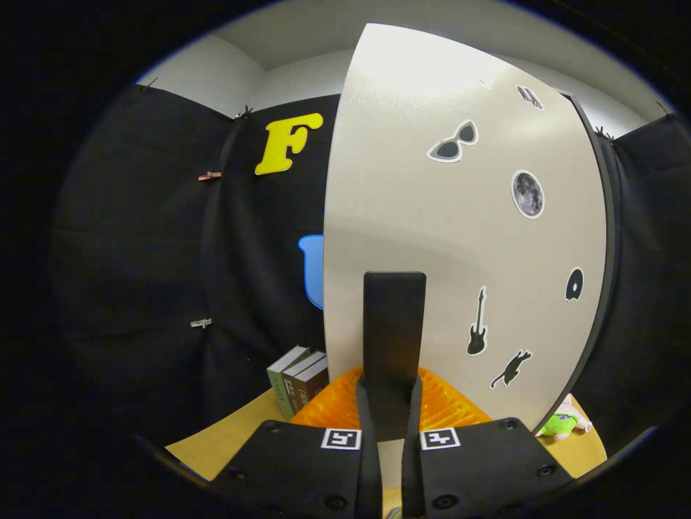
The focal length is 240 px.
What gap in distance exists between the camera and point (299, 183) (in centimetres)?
90.7

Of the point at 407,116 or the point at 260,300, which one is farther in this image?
the point at 260,300

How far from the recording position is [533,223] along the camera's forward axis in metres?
0.128

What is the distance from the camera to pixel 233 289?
41.89 inches

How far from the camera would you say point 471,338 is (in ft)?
0.450

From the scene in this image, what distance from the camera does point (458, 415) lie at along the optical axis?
74mm

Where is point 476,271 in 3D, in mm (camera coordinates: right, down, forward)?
(84, 8, 135)

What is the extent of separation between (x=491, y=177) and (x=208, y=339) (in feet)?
4.212

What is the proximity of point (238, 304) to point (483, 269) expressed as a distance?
113.6 cm

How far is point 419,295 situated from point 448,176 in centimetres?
9.2

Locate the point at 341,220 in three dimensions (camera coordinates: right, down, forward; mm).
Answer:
(-3, -26, 138)

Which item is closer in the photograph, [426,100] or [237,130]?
[426,100]

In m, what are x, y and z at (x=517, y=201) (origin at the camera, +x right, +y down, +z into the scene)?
(0.118, -0.050, 0.129)

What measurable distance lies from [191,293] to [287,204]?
0.655 m

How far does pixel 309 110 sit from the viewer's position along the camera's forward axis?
88.6cm

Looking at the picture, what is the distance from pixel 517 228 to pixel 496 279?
0.045 m

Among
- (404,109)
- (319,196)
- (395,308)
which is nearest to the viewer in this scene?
(395,308)

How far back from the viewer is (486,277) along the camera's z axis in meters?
0.135

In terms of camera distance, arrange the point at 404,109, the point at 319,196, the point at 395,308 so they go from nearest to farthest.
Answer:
1. the point at 395,308
2. the point at 404,109
3. the point at 319,196

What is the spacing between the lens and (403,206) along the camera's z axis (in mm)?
137

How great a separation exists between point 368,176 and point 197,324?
3.841 feet

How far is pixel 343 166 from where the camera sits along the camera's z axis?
0.448 ft

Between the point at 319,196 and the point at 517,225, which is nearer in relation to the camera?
the point at 517,225
